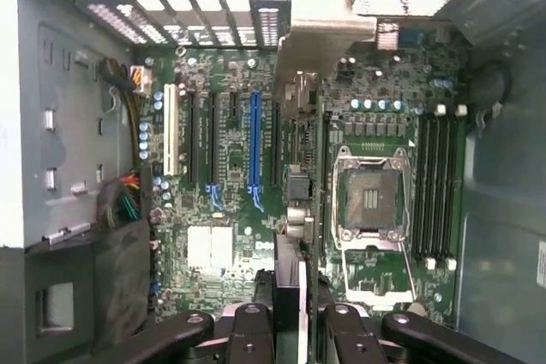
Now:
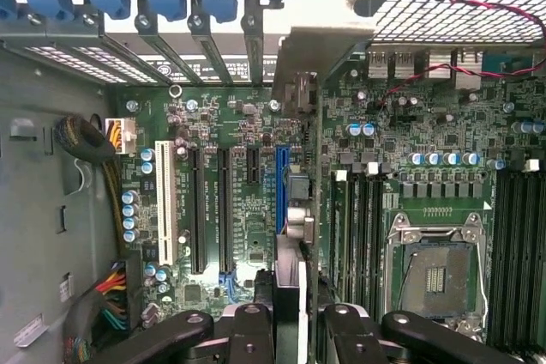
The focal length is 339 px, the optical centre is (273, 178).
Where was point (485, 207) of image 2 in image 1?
[410, 144]
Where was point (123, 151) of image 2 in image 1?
[141, 89]
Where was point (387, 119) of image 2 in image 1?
[335, 75]
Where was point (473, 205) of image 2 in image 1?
[400, 142]
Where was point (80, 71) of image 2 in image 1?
[117, 31]
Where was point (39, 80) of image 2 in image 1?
[92, 31]
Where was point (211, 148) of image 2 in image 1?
[204, 93]
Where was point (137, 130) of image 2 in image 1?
[152, 78]
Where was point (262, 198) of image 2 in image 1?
[241, 131]
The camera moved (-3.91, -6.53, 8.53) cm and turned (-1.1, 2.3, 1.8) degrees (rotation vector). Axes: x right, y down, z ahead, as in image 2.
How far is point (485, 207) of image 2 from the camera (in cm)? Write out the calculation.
Match in image 1: (410, 144)
Lens distortion: small
Without the rotation = (410, 144) rotated by (1.1, -2.3, -1.8) degrees = (393, 134)
Parallax in x = 393 − 485 = -92 px
Pixels from centre = 393 − 273 = 120 px
Depth = (focal length × move right − pixels from centre × move ahead) ÷ parallax = (339 × (-3.91) − 120 × 8.53) ÷ (-92) = (-1325.49 − 1023.6) ÷ (-92) = -2349.09 ÷ (-92) = 25.5 cm
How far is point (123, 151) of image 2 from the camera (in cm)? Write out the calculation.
Match in image 1: (141, 89)
Lens distortion: small
Without the rotation = (141, 89) rotated by (1.1, -2.3, -1.8) degrees = (121, 85)
Parallax in y = 85 − 151 = -66 px
Pixels from centre = 85 − 178 = -93 px
Depth = (focal length × move down − pixels from centre × move ahead) ÷ parallax = (339 × (-6.53) − (-93) × 8.53) ÷ (-66) = (-2213.67 − (-793.29)) ÷ (-66) = -1420.38 ÷ (-66) = 21.5 cm
